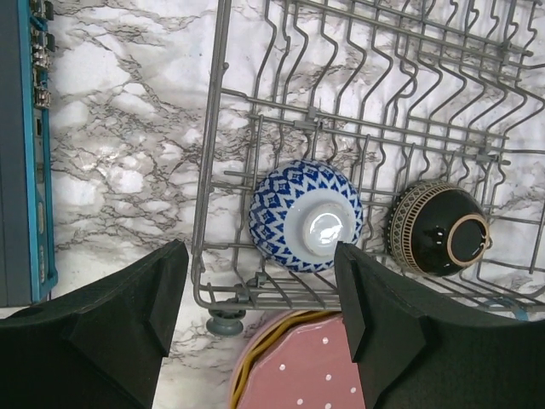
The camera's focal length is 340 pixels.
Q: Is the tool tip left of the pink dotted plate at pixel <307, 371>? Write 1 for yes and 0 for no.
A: 1
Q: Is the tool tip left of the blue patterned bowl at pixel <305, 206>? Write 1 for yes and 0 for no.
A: 1
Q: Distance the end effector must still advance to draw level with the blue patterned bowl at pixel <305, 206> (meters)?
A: 0.106 m in the pointing direction.
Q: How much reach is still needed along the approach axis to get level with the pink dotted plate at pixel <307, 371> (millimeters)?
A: 5 mm forward.
